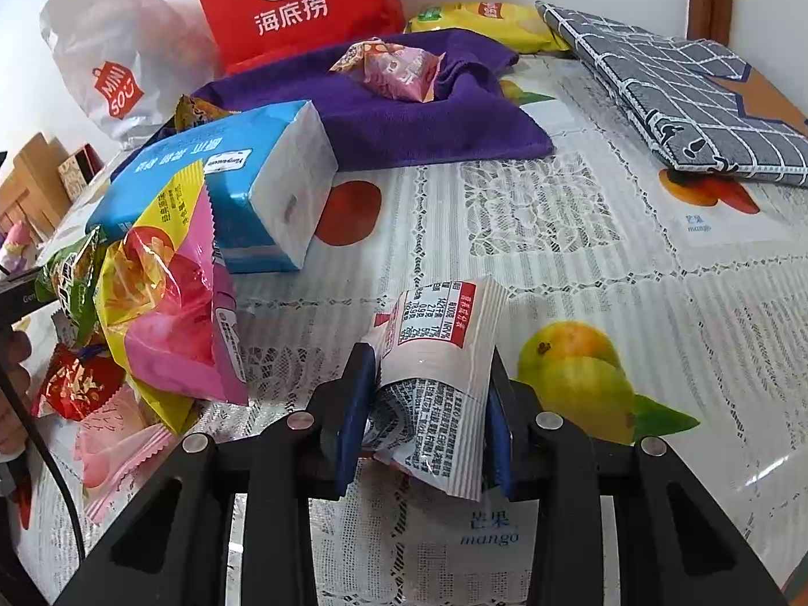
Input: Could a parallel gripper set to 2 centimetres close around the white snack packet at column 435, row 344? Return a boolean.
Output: false
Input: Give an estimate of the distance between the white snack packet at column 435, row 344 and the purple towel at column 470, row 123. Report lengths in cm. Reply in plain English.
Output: The distance separating the white snack packet at column 435, row 344 and the purple towel at column 470, row 123 is roughly 14.5 centimetres.
